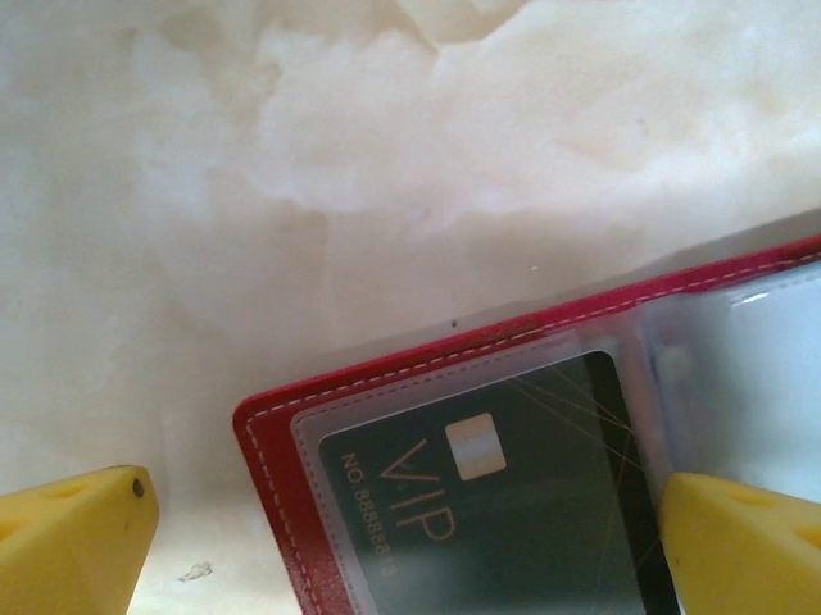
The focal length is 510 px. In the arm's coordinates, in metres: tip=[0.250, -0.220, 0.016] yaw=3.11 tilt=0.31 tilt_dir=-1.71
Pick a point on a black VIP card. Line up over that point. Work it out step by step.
Black VIP card: pixel (494, 499)
Spot straight below the gripper: (406, 495)
Gap right in the image ~ 0.015 m
Gap up in the image ~ 0.001 m
Image right, in the arm's axes = (cos(yaw), sin(yaw)) = (cos(3.11), sin(3.11)) = (-1.000, 0.032)
Image up, in the arm's axes = (-sin(yaw), cos(yaw)) = (-0.032, -1.000)
Move = gap right * image right + gap up * image up = 0.015 * (-1.000, 0.032) + 0.001 * (-0.032, -1.000) = (-0.015, -0.001) m
Target = tip + move = (0.250, -0.220) + (-0.015, -0.001) = (0.235, -0.221) m
Distance to move = sqrt((-0.015)**2 + (-0.001)**2) = 0.015 m
Already lined up (within 0.02 m)? 0.015 < 0.02, so yes
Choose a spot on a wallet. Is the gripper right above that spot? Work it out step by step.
Wallet: pixel (480, 470)
Spot straight below the gripper: (406, 495)
Gap right in the image ~ 0.013 m
Gap up in the image ~ 0.006 m
Image right, in the arm's axes = (cos(yaw), sin(yaw)) = (cos(3.11), sin(3.11)) = (-1.000, 0.032)
Image up, in the arm's axes = (-sin(yaw), cos(yaw)) = (-0.032, -1.000)
Move = gap right * image right + gap up * image up = 0.013 * (-1.000, 0.032) + 0.006 * (-0.032, -1.000) = (-0.013, -0.006) m
Target = tip + move = (0.250, -0.220) + (-0.013, -0.006) = (0.237, -0.226) m
Distance to move = sqrt((-0.013)**2 + (-0.006)**2) = 0.014 m
Lined up (within 0.02 m)? 0.014 < 0.02, so yes
